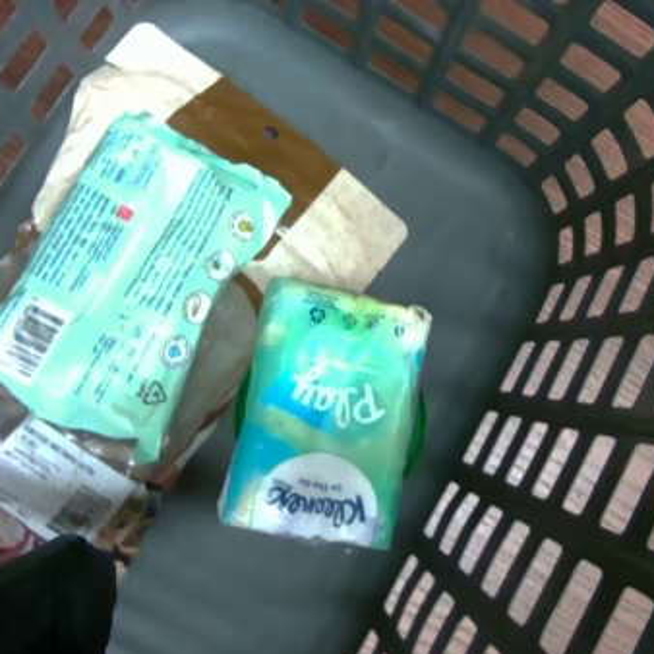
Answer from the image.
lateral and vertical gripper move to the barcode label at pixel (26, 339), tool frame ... Left: 133 millimetres; down: 22 millimetres
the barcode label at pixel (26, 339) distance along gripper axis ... 129 millimetres
